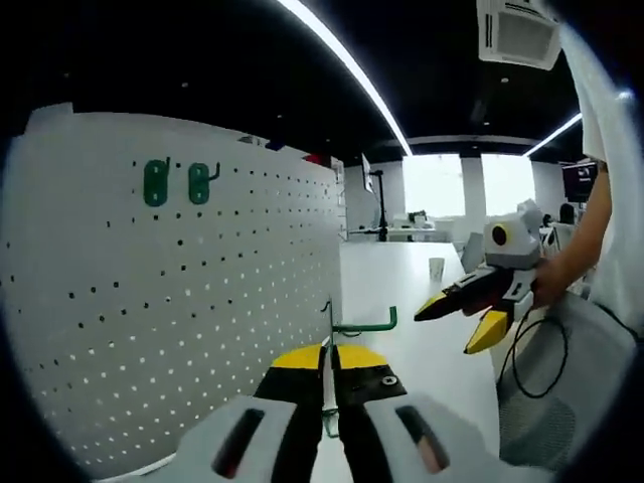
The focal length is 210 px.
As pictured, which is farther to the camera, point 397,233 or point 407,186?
point 407,186

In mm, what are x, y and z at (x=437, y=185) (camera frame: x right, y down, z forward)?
(2888, -1545, 4785)

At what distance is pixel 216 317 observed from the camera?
0.697ft

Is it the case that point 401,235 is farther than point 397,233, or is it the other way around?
point 401,235

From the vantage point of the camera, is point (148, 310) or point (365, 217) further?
point (365, 217)

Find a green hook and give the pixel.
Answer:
(371, 327)

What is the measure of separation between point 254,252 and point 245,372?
0.557 ft

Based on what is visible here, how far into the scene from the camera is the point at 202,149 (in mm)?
187

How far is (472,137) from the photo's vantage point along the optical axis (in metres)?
3.682

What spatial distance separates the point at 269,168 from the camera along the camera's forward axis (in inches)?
11.06

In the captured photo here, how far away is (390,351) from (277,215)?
1.107 ft

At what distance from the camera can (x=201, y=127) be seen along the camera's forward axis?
7.681 ft

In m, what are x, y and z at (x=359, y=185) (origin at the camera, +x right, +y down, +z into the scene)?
(0.867, -1.496, 5.118)

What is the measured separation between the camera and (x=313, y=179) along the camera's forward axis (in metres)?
0.382

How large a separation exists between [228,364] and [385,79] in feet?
11.128

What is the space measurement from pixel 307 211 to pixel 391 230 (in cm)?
320.7

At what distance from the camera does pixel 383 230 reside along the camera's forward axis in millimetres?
2213

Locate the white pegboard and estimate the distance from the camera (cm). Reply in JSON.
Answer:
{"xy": [171, 332], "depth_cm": 16.1}

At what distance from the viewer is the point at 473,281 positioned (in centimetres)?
21.5

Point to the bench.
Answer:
[423,302]
